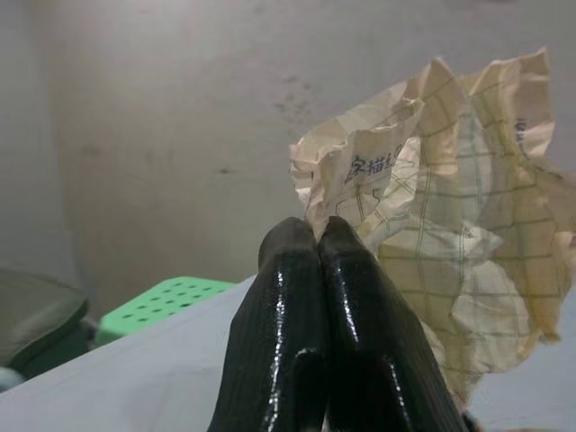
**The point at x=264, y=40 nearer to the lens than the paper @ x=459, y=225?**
no

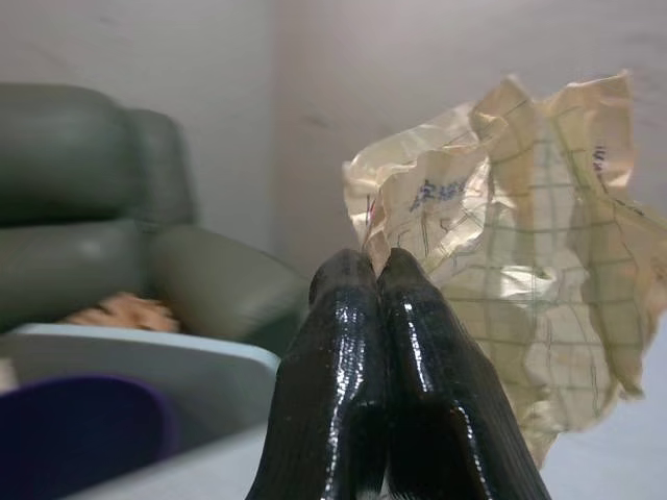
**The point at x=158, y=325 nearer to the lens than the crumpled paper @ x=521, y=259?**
no

